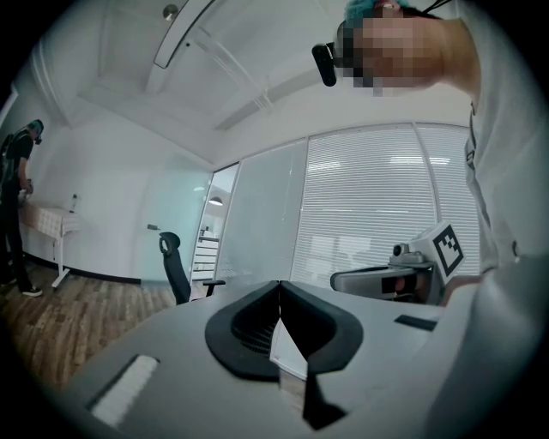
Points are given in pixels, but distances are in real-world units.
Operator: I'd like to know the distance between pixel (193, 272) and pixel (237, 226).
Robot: 1.77m
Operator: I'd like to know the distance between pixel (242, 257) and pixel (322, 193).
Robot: 1.09m
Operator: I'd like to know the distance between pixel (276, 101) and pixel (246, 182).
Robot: 1.61m
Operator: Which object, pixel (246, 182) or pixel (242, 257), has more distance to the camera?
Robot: Pixel (246, 182)
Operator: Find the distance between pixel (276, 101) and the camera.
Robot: 1.80m
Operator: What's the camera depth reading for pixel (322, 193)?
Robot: 1.08m
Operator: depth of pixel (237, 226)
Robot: 1.59m
